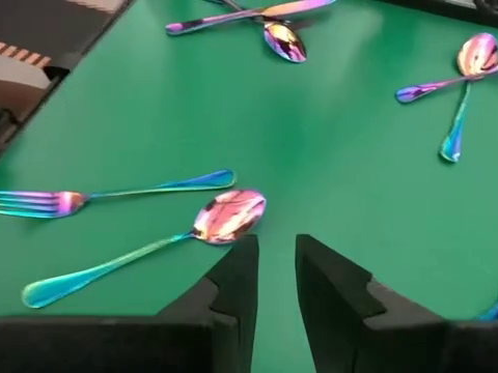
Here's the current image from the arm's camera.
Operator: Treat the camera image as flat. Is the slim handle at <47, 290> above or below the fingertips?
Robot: Below
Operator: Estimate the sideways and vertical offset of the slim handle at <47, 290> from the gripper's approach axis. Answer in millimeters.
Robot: 160 mm to the left, 106 mm down
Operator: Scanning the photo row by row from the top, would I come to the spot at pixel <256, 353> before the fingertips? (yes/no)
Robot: No
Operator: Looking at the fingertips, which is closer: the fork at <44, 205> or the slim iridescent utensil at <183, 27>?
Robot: The fork
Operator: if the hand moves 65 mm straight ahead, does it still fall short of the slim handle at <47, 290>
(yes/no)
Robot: Yes
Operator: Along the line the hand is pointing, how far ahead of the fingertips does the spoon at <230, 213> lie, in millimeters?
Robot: 154 mm
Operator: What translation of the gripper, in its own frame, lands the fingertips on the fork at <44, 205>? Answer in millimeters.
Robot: 181 mm to the left, 58 mm down, 165 mm forward
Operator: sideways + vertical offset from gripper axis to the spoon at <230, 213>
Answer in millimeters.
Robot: 21 mm to the left, 60 mm down
